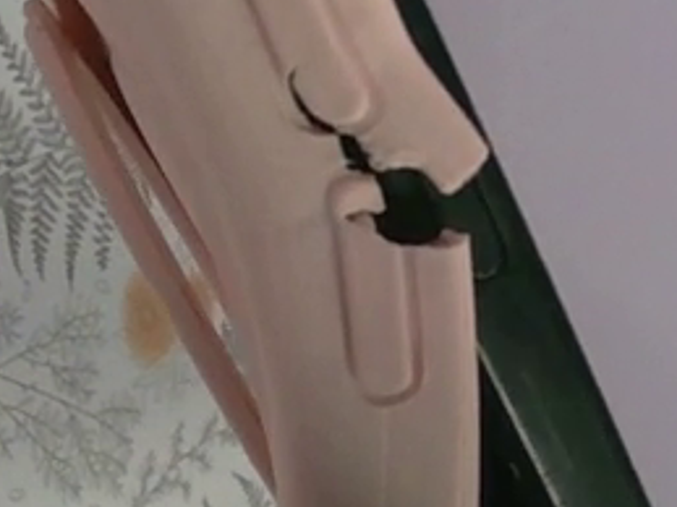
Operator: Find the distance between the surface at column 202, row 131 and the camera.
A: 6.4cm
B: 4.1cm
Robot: A
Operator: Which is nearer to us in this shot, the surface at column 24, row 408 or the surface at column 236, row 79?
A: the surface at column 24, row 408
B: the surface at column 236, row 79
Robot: B
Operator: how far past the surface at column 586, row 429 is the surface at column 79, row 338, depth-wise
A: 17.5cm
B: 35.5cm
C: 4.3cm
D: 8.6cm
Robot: B
